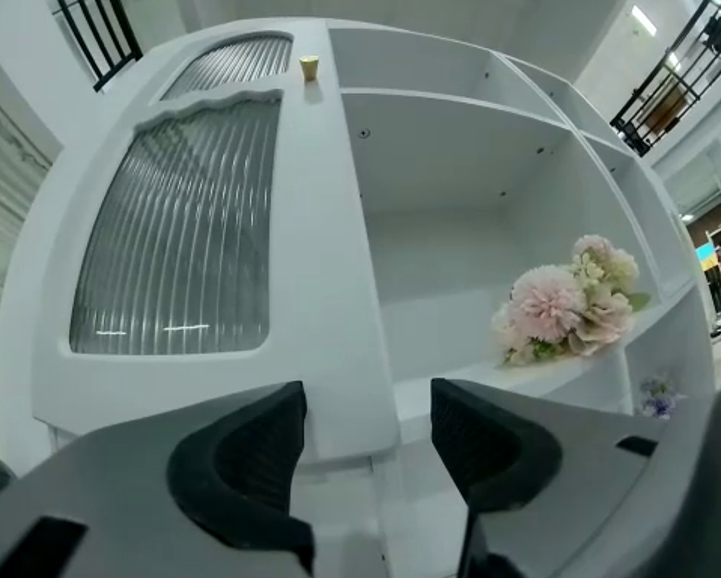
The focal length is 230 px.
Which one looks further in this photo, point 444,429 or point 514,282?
point 514,282

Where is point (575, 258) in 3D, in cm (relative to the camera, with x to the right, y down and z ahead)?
(18.8, -2.4, 15.2)

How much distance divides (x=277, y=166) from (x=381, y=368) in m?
0.151

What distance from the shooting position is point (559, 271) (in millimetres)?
154

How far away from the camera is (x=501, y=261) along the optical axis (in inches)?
16.73

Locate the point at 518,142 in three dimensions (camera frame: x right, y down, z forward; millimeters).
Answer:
(264, -242, 287)

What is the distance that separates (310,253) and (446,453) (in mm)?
119

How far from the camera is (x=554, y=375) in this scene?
0.133m

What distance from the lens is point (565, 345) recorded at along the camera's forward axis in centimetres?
15.2

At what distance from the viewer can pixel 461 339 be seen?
1.226ft

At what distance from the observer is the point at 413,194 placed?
40.2 cm

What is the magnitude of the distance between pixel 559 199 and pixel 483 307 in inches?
9.88

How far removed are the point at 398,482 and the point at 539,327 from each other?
0.161m

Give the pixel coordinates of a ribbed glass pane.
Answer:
(181,229)

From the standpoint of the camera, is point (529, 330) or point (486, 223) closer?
point (529, 330)

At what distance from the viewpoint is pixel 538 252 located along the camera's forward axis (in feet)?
1.272

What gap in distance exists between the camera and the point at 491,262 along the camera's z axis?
1.386ft

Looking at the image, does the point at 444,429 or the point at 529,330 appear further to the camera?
the point at 529,330
